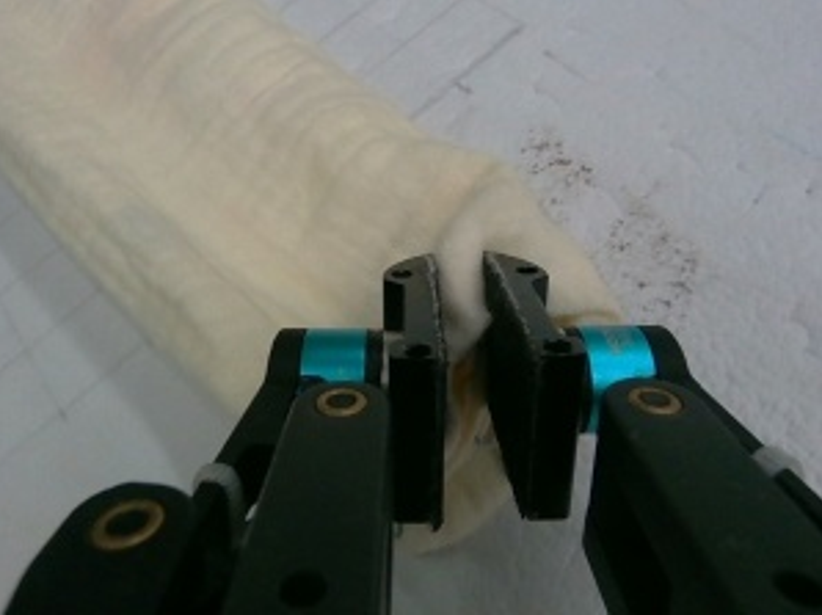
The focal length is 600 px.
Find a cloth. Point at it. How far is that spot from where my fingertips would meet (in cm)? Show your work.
Where the fingertips would meet: at (443, 318), depth ≈ 11.2 cm
Cloth: at (172, 161), depth ≈ 13.6 cm
Forward = object depth - fingertip depth = 13.6 - 11.2 = 2.4 cm
Right of the fingertips ≈ -6.0 cm
Down from the fingertips ≈ -3.4 cm
Total distance = √(forward² + right² + down²) = √(2.4² + (-6.0)² + (-3.4)²) = 7.3 cm
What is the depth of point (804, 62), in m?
0.133
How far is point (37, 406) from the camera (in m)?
0.132
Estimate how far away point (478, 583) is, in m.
0.102
